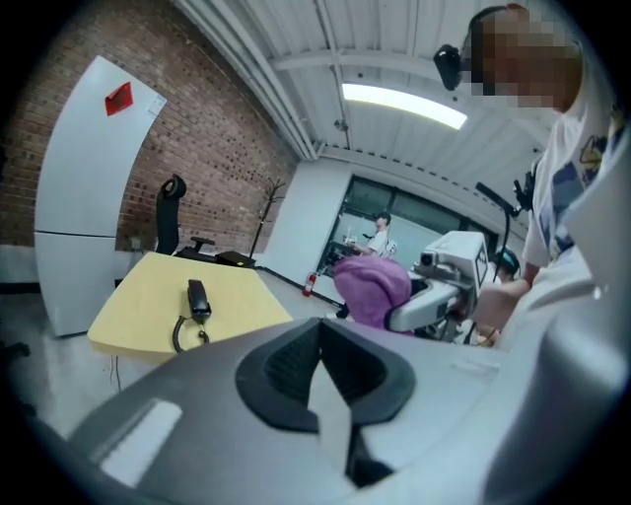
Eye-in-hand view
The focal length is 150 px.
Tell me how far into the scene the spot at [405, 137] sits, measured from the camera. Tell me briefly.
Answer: About 1.62 m.
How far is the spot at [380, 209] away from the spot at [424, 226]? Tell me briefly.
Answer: Best guess: 0.95 m.
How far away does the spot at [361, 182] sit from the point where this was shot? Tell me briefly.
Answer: Somewhere near 2.79 m.
